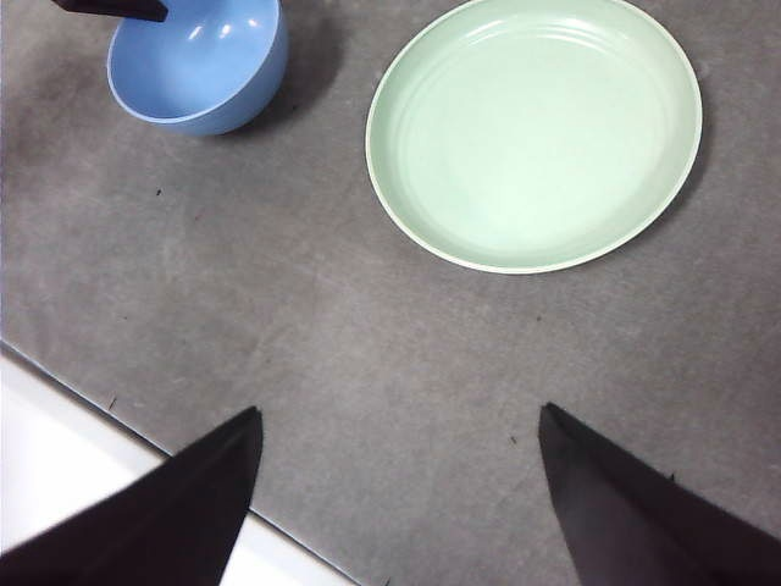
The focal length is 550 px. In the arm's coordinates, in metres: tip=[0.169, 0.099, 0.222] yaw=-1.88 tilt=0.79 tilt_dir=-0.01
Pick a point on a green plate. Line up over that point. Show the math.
Green plate: pixel (535, 125)
Spot straight below the gripper: (502, 473)
Error right in the image ≈ 0.035 m
Error up in the image ≈ 0.217 m
Image right, in the arm's axes = (cos(yaw), sin(yaw)) = (cos(-1.88), sin(-1.88)) = (-0.304, -0.953)
Image up, in the arm's axes = (-sin(yaw), cos(yaw)) = (0.953, -0.304)
Move = error right × image right + error up × image up = 0.035 × (-0.304, -0.953) + 0.217 × (0.953, -0.304) = (0.196, -0.099) m
Goal = tip + move = (0.169, 0.099) + (0.196, -0.099) = (0.365, 0.000) m
Distance to move = √(0.196² + (-0.099)²) = 0.220 m
Lined up before the move (within 0.02 m)? 0.220 ≥ 0.02, so no
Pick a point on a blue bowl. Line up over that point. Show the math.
Blue bowl: pixel (199, 72)
Spot straight below the gripper: (502, 473)
Error right in the image ≈ -0.217 m
Error up in the image ≈ 0.300 m
Image right, in the arm's axes = (cos(yaw), sin(yaw)) = (cos(-1.88), sin(-1.88)) = (-0.304, -0.953)
Image up, in the arm's axes = (-sin(yaw), cos(yaw)) = (0.953, -0.304)
Move = error right × image right + error up × image up = -0.217 × (-0.304, -0.953) + 0.300 × (0.953, -0.304) = (0.352, 0.116) m
Goal = tip + move = (0.169, 0.099) + (0.352, 0.116) = (0.521, 0.215) m
Distance to move = √(0.352² + 0.116²) = 0.371 m
Lined up before the move (within 0.02 m)? 0.371 ≥ 0.02, so no
